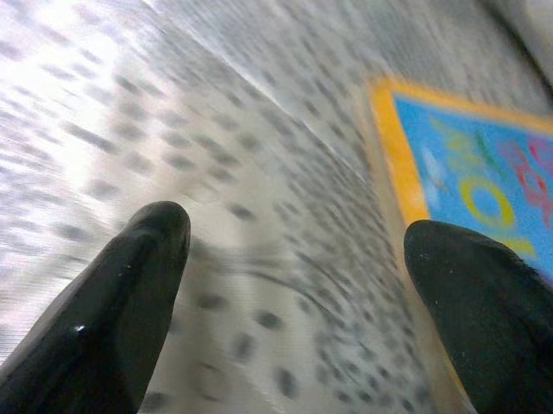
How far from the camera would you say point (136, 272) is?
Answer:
Roughly 0.066 metres.
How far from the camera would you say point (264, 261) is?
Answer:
Roughly 0.115 metres.
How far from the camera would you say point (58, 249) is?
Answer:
Roughly 0.100 metres.
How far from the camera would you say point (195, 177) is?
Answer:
Roughly 0.126 metres.
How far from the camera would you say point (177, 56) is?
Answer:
Roughly 0.157 metres.
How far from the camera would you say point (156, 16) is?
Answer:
Roughly 0.168 metres.
